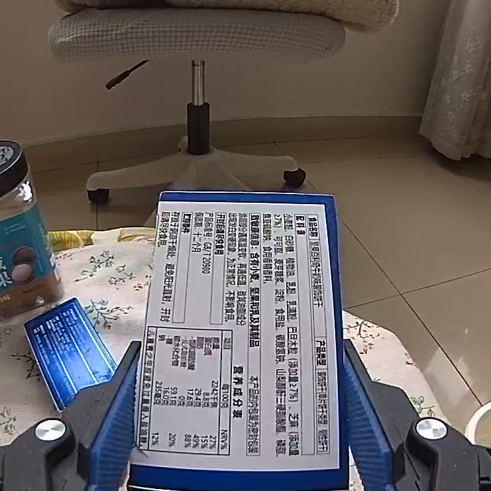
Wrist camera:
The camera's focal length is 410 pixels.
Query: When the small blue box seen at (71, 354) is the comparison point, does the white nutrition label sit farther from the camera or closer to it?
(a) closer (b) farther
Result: a
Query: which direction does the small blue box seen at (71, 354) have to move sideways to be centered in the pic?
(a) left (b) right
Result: b
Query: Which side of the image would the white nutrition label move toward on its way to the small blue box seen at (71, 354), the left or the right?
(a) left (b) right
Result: a
